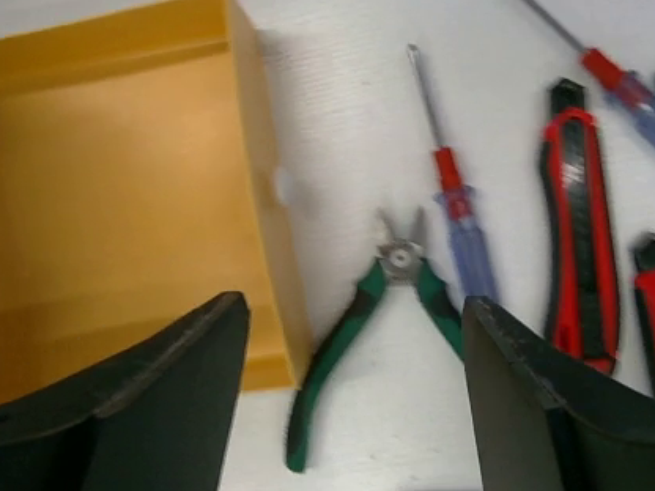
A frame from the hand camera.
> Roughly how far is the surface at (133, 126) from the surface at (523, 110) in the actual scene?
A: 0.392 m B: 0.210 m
B
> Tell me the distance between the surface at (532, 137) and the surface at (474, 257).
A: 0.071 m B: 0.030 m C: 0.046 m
A
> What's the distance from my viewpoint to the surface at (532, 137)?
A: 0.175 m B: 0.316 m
B
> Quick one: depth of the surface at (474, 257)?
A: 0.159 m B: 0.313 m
B
